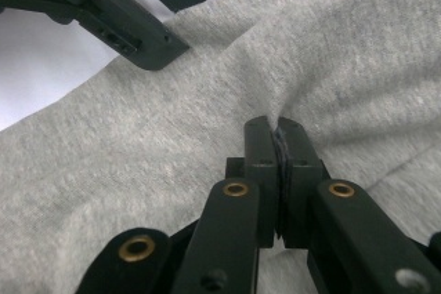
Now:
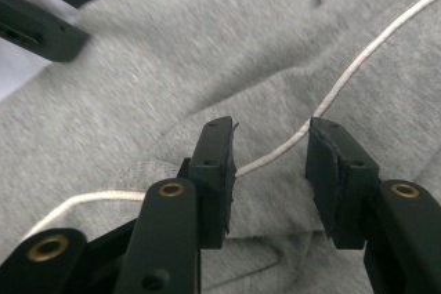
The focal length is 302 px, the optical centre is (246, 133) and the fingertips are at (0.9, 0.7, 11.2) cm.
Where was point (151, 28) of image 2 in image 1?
[250, 45]
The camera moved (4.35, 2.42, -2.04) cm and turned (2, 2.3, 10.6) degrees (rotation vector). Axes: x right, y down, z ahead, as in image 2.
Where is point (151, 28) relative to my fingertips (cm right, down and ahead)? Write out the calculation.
Match in image 1: (250, 45)
Lens distortion: small
With the camera's turn undone = (250, 45) rotated by (-2, -2.3, -10.6) degrees = (223, 58)
Disparity in x = 223 - 151 = 72 px
Pixels from centre = 223 - 246 = -23 px
Depth = (focal length · move right - pixels from centre · move ahead) / disparity = (302 · 4.35 - (-23) · (-2.04)) / 72 = (1313.7 - 46.92) / 72 = 1266.78 / 72 = 17.6 cm
Right of the camera ≈ -5.6 cm
Down from the camera ≈ -6.2 cm
From the fingertips = (right, down, depth) - fingertips = (-5.6, -6.2, 17.6) - (0.9, 0.7, 11.2) = (-6.5, -6.9, 6.4) cm
Is that point where the fingertips would close? no
